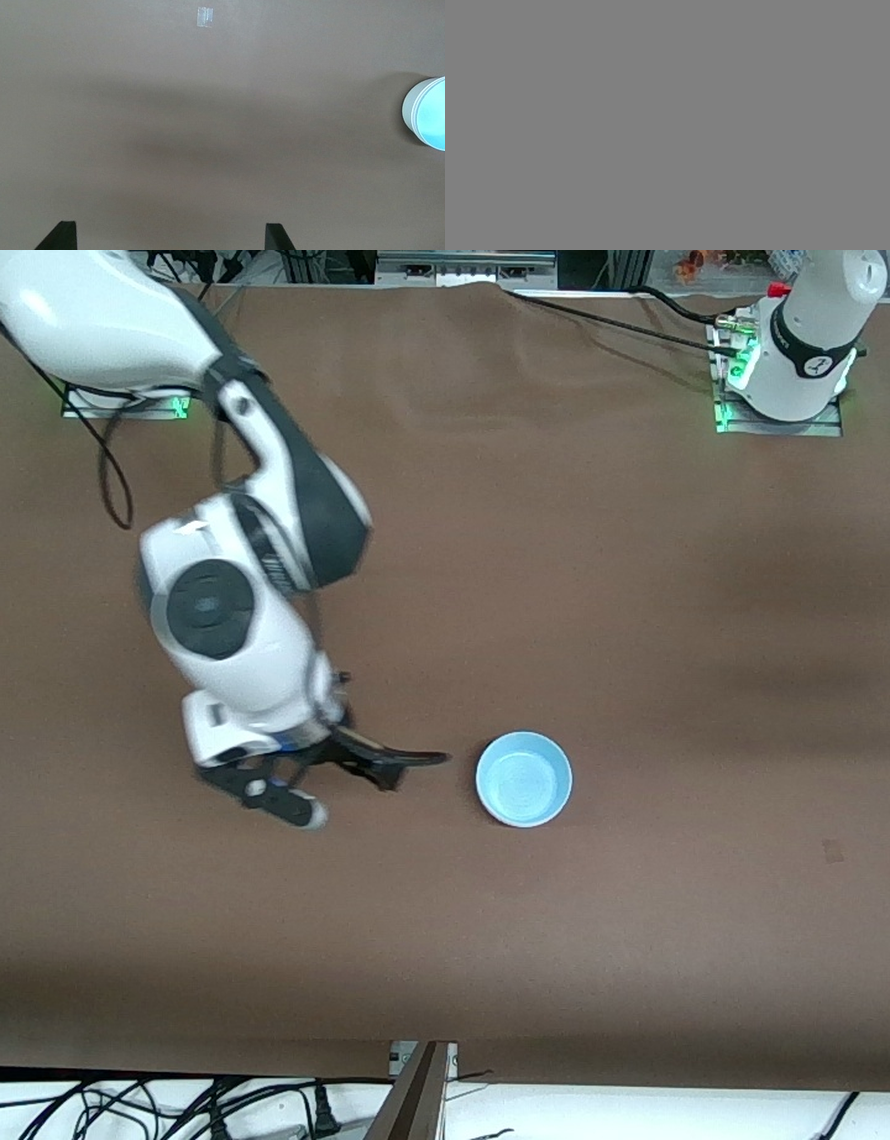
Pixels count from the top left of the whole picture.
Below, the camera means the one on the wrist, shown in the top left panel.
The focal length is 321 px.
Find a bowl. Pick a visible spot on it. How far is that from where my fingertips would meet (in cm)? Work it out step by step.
Where the fingertips would meet: pixel (172, 229), depth ≈ 16.4 cm
Bowl: pixel (431, 114), depth ≈ 52.0 cm
Ahead = object depth − fingertip depth = 52.0 − 16.4 = 35.6 cm
Right of the fingertips ≈ 40.2 cm
Down from the fingertips ≈ -5.3 cm
Straight-line distance = √(ahead² + right² + down²) = √(35.6² + 40.2² + (-5.3)²) = 54.0 cm
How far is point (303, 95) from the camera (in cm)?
53.5
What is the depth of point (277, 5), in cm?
50.2
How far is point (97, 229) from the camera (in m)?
0.595
